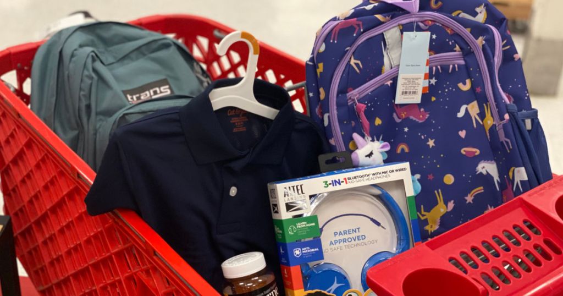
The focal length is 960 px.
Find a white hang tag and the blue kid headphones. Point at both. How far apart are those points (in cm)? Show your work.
White hang tag: pixel (412, 67), depth ≈ 141.1 cm
Blue kid headphones: pixel (335, 272), depth ≈ 130.6 cm
Gap across the image ≈ 31.0 cm
Depth gap = 141.1 - 130.6 = 10.5 cm
Distance = √(gap across the image² + depth gap²) = √(31.0² + 10.5²) = 32.7 cm
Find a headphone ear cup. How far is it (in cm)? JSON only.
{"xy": [326, 278], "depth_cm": 130.1}
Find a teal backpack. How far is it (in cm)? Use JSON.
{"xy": [108, 81], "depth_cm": 155.8}
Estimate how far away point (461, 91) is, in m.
1.434
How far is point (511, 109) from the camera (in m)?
1.409
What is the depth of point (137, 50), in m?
1.651
